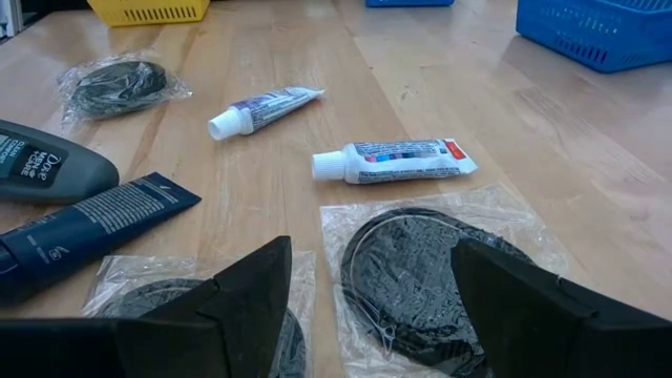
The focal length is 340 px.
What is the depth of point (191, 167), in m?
0.23
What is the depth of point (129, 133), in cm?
26.2
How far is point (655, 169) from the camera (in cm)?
22.1
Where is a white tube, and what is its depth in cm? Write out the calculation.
Location: (370, 163)
Edges: (312, 165), (469, 158)
Apparent size = √((469 - 312)² + (165 - 158)²) = 157 px
Actual size ≈ 10.2 cm
Distance from the camera = focal length · actual size / apparent size = 340 · 10.2 / 157 = 22.1 cm
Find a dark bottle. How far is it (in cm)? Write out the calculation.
Location: (55, 172)
Edges: (55, 203), (60, 138)
Apparent size = √((60 - 55)² + (203 - 138)²) = 65 px
Actual size ≈ 3.9 cm
Distance from the camera = focal length · actual size / apparent size = 340 · 3.9 / 65 = 20.4 cm
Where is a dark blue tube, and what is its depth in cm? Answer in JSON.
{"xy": [55, 245], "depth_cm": 15.7}
